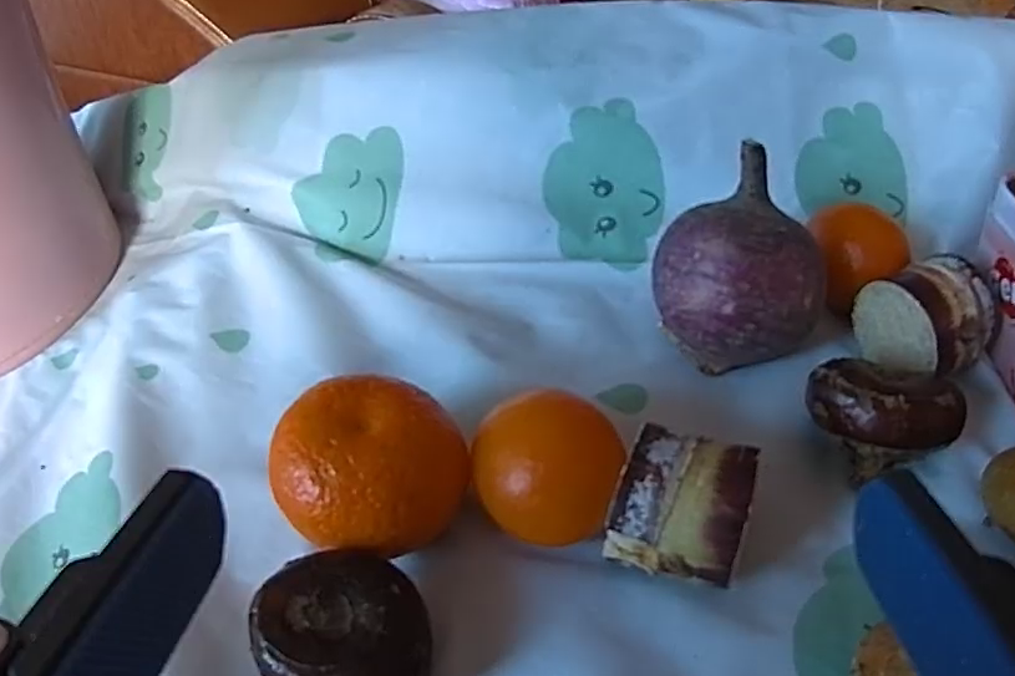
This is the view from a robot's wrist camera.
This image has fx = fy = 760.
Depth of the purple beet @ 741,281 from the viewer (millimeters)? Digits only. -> 198
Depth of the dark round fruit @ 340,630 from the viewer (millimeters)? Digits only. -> 137
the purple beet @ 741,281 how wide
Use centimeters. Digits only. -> 4.7
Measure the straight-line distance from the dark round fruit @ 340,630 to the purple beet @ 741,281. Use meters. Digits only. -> 0.131
